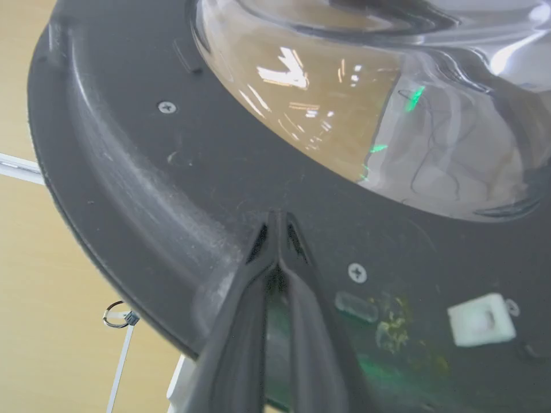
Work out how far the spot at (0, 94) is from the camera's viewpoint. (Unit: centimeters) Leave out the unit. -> 72.1
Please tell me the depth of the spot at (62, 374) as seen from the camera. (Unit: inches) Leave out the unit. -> 29.6
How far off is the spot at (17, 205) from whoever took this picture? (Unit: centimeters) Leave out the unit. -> 74.5
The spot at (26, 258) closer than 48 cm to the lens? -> No
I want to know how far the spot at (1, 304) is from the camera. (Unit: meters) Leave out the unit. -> 0.728
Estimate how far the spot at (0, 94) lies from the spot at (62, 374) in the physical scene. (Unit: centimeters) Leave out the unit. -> 78.1
